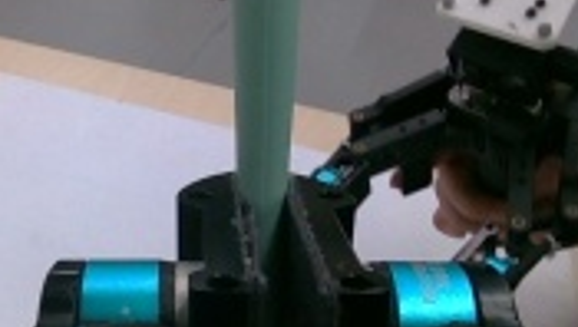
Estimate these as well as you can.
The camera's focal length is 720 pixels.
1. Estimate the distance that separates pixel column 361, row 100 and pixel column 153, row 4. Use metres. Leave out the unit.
0.84
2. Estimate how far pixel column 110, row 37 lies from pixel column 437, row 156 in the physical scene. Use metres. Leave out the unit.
1.91
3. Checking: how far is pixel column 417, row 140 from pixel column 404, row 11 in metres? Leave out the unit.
2.35
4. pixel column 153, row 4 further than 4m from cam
Nope
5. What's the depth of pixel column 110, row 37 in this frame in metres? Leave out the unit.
2.16
